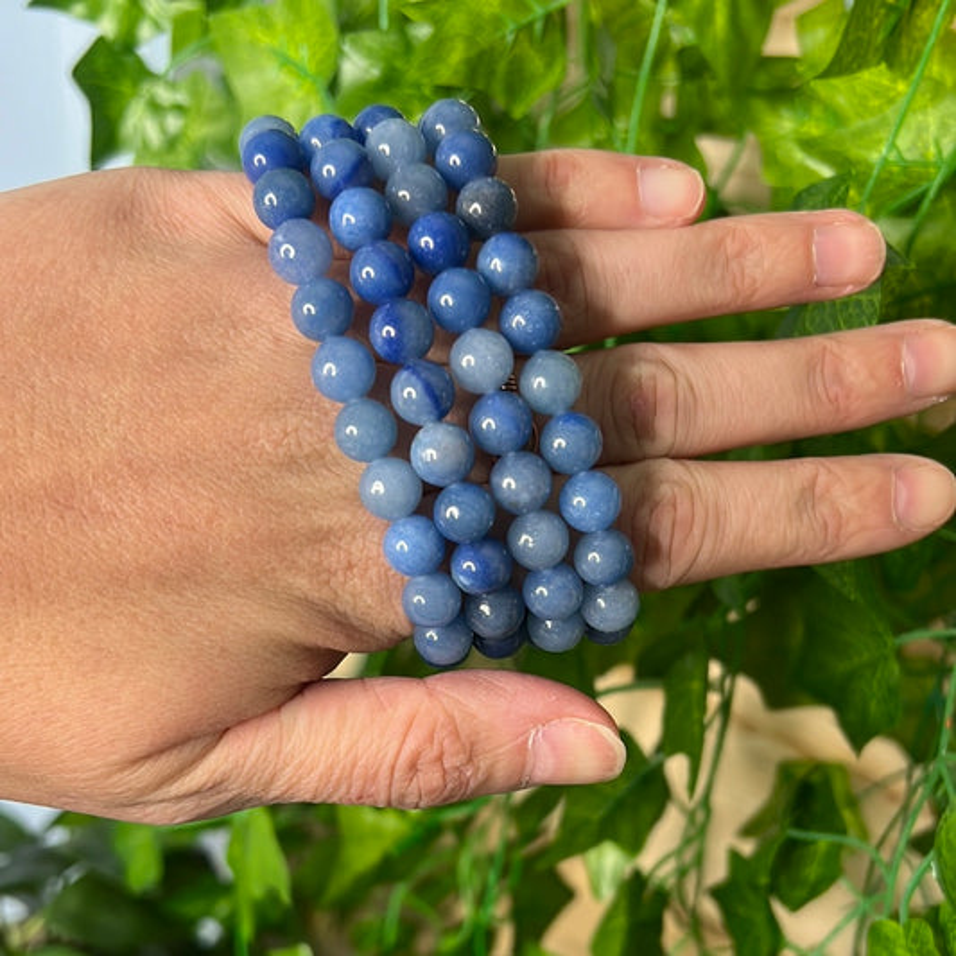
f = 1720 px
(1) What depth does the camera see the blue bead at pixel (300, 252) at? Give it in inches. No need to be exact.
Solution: 9 in
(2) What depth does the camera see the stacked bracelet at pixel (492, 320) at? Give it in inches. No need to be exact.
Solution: 9 in
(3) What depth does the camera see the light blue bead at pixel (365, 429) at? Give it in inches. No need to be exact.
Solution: 9 in
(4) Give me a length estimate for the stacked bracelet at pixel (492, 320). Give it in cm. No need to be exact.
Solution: 7 cm
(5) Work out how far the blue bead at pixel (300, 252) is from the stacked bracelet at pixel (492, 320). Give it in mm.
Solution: 31 mm
